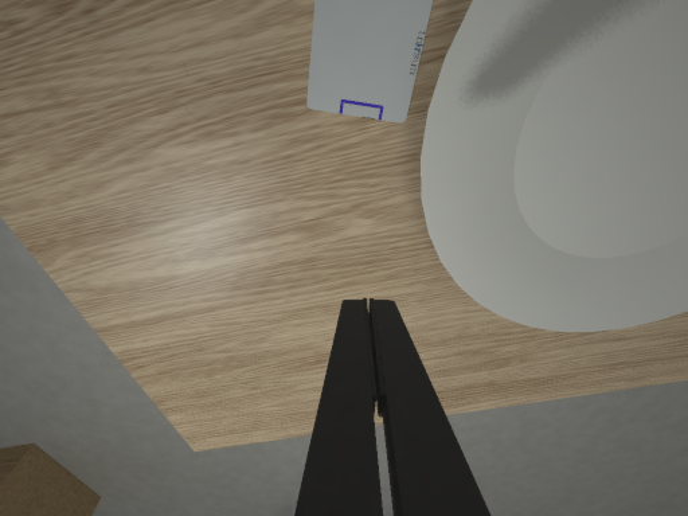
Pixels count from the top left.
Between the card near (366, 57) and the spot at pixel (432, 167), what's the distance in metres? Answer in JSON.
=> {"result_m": 0.064}
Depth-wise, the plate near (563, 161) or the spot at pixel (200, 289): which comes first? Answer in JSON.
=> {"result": "plate near (563, 161)"}
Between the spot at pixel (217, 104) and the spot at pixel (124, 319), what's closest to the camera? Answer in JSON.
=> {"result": "spot at pixel (217, 104)"}
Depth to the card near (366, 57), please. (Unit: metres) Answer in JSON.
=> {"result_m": 0.166}
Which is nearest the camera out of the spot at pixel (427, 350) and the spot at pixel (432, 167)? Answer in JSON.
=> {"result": "spot at pixel (432, 167)"}
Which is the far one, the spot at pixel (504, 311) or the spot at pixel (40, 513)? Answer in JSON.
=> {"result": "spot at pixel (40, 513)"}
